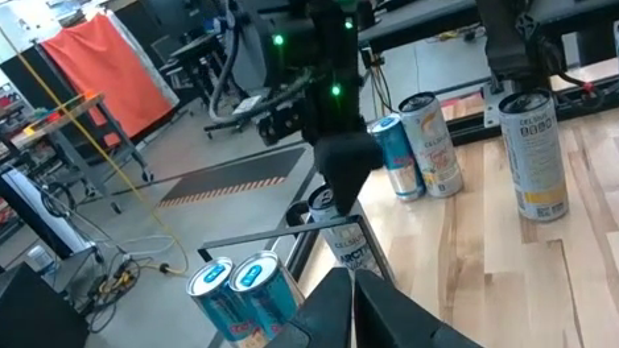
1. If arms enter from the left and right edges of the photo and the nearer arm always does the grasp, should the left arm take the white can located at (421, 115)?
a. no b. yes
a
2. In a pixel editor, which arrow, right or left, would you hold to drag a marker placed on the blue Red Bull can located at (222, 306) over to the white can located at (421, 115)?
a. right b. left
a
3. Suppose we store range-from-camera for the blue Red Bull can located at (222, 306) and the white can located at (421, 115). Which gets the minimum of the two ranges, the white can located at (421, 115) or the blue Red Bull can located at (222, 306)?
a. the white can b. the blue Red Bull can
b
